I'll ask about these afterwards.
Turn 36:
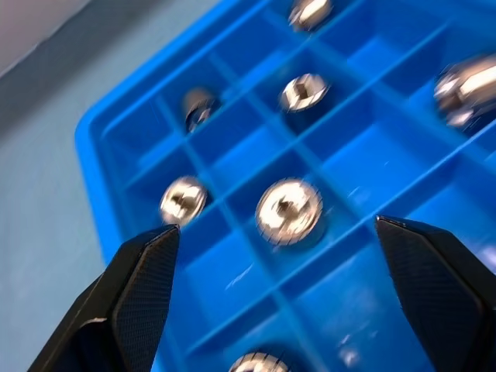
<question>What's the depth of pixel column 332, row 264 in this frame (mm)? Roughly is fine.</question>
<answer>158</answer>
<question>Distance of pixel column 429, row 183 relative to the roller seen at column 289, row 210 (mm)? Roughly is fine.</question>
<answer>69</answer>
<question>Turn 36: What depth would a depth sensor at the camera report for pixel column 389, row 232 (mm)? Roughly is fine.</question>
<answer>97</answer>
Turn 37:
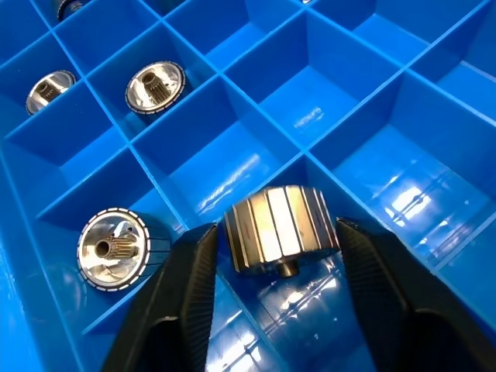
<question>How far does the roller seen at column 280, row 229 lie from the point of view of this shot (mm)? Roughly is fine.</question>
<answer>98</answer>
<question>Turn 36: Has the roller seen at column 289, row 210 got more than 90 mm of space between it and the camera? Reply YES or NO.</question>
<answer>YES.</answer>
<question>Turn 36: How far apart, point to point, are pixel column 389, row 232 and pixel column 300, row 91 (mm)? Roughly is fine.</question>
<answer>122</answer>
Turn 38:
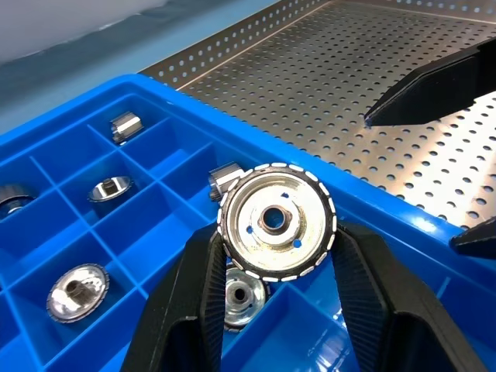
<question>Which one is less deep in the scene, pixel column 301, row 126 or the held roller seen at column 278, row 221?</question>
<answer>held roller seen at column 278, row 221</answer>
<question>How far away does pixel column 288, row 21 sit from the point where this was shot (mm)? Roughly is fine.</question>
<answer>471</answer>
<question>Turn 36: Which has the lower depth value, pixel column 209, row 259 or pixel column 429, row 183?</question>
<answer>pixel column 429, row 183</answer>
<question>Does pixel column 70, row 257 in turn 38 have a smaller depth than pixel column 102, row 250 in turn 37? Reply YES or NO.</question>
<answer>NO.</answer>
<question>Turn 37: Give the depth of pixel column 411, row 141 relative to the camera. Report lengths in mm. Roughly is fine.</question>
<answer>138</answer>
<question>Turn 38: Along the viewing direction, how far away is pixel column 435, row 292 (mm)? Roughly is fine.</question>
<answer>141</answer>
